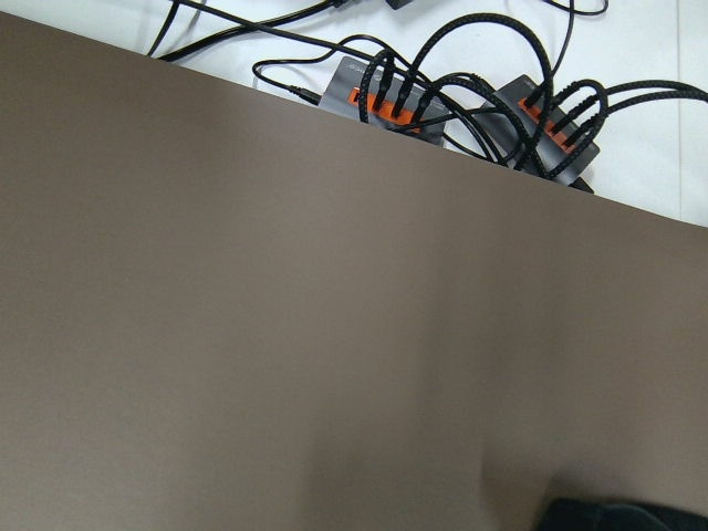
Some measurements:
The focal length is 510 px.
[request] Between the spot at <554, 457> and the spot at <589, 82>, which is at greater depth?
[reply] The spot at <589, 82>.
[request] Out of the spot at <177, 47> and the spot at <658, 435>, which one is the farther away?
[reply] The spot at <177, 47> sits farther back.
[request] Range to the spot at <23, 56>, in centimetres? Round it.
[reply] The camera is 30 centimeters from the spot at <23, 56>.
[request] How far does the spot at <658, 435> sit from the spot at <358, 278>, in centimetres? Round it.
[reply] About 20 centimeters apart.
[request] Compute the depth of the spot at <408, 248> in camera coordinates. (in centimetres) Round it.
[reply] Around 31 centimeters.
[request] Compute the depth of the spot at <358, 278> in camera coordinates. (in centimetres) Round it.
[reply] 30 centimeters from the camera.
